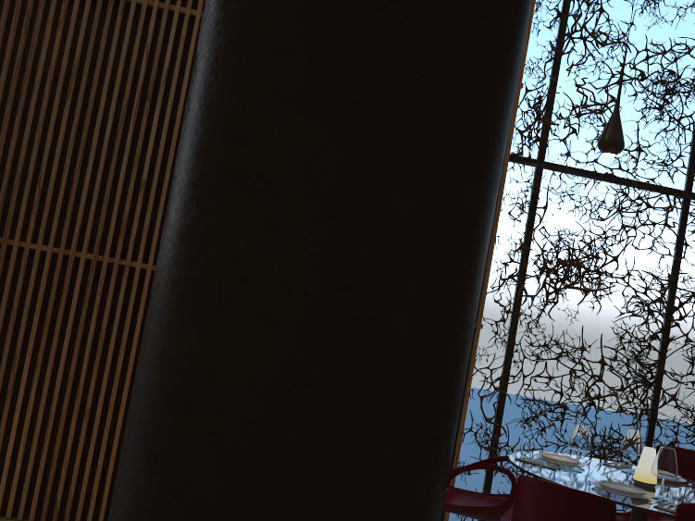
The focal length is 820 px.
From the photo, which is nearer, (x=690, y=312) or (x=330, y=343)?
(x=330, y=343)

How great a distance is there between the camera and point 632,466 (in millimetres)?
5831

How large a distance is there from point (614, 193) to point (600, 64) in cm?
112

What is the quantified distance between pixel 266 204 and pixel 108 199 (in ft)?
18.5

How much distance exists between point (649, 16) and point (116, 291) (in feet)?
16.2

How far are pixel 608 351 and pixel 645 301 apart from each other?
543 millimetres

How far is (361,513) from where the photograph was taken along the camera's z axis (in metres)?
0.62

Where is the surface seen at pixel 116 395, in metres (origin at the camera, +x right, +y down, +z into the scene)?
(-1.68, 0.98, 5.98)

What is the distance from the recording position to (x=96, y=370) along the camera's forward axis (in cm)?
591

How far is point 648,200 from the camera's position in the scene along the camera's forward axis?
7060mm

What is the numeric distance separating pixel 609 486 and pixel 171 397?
4595 millimetres

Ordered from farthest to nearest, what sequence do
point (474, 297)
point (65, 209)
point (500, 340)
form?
point (500, 340), point (65, 209), point (474, 297)

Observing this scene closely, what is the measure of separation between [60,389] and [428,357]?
226 inches

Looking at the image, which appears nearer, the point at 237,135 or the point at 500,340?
the point at 237,135

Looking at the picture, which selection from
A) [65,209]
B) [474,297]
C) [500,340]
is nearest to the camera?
[474,297]

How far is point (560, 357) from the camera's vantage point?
691 cm

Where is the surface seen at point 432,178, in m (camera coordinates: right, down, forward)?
(0.07, -0.06, 0.64)

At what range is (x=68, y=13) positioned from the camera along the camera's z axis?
600 cm

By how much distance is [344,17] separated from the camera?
2.03ft

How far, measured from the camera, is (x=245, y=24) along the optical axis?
2.13 ft

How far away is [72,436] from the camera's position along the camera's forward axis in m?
5.87

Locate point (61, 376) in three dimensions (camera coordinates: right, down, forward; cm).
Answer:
(-204, 83, 587)

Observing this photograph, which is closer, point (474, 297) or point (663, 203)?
point (474, 297)
